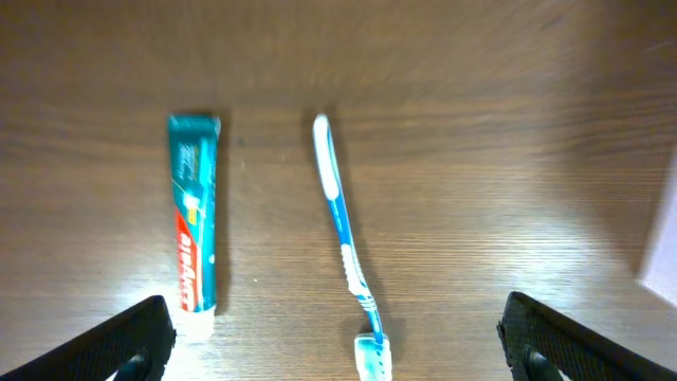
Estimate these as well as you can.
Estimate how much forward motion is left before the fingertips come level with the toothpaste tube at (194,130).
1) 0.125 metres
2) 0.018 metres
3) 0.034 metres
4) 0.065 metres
1)
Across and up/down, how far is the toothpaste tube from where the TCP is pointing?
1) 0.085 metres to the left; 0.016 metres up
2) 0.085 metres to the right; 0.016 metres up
1)
